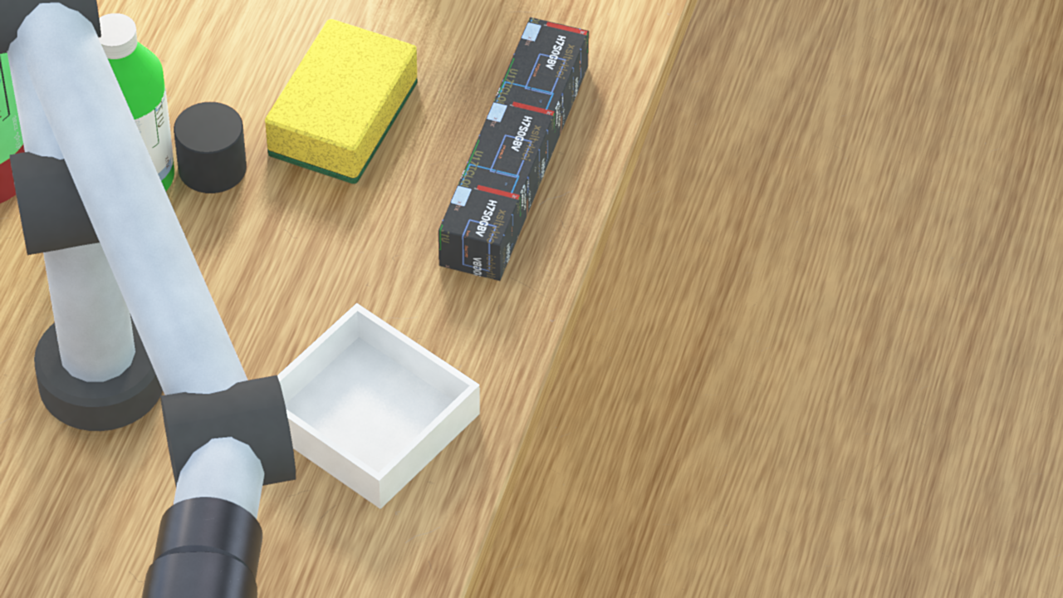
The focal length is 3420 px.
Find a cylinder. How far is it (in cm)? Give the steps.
Location: (210, 147)
Endpoints: (206, 102), (214, 192)
Apparent span = √((214 − 206)² + (192 − 102)²) = 90 px
True span ≈ 6.4 cm
Distance = focal length × true span ÷ apparent span = 3420 × 6.4 ÷ 90 = 243.2 cm
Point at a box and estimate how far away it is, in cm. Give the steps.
Location: (513, 149)
Endpoints: (479, 134), (548, 162)
Apparent span = √((548 − 479)² + (162 − 134)²) = 74 px
True span ≈ 5.3 cm
Distance = focal length × true span ÷ apparent span = 3420 × 5.3 ÷ 74 = 244.9 cm
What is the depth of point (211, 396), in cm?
203.4
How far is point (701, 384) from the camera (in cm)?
319.9
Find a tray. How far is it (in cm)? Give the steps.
Location: (374, 404)
Endpoints: (299, 356), (437, 452)
Apparent span = √((437 − 299)² + (452 − 356)²) = 168 px
True span ≈ 11.5 cm
Distance = focal length × true span ÷ apparent span = 3420 × 11.5 ÷ 168 = 234.1 cm
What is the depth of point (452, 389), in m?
2.296
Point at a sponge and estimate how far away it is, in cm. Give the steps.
Location: (341, 101)
Endpoints: (301, 166), (380, 35)
Apparent span = √((380 − 301)² + (166 − 35)²) = 153 px
True span ≈ 11.5 cm
Distance = focal length × true span ÷ apparent span = 3420 × 11.5 ÷ 153 = 257.1 cm
